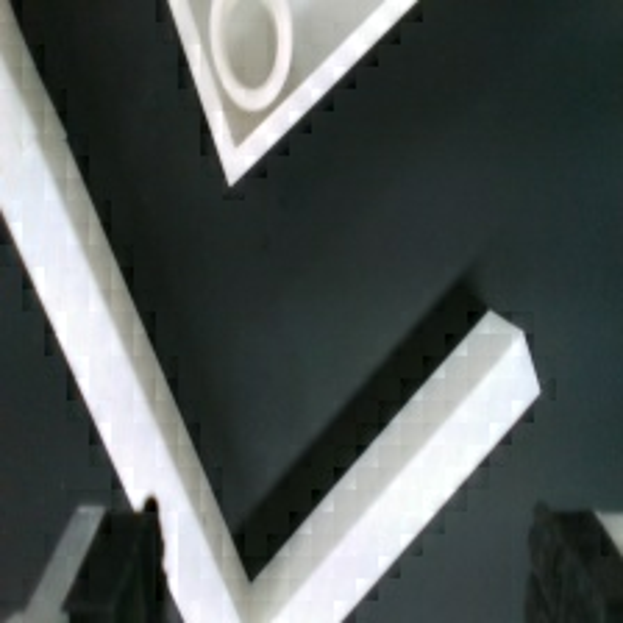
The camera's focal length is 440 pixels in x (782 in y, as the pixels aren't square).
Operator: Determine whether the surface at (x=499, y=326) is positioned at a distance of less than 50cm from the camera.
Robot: yes
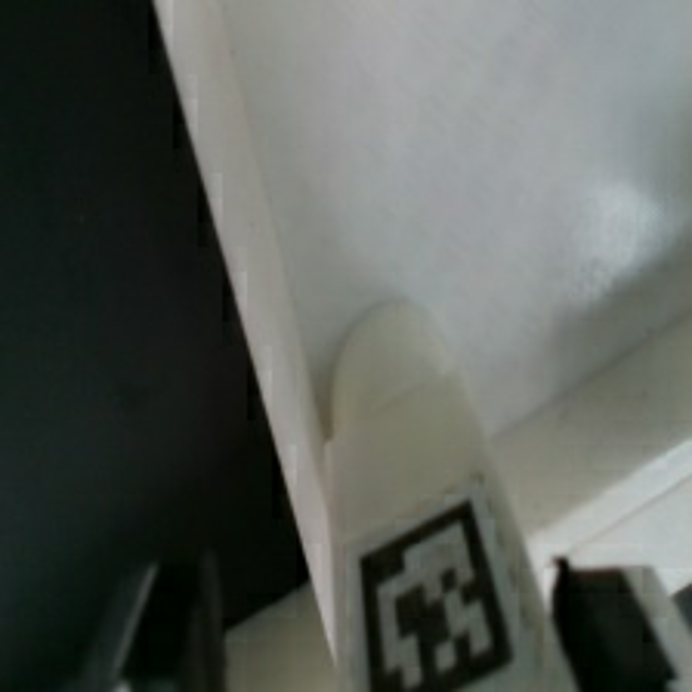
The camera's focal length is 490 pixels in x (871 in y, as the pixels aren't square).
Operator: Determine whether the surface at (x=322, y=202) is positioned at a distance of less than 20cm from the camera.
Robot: yes
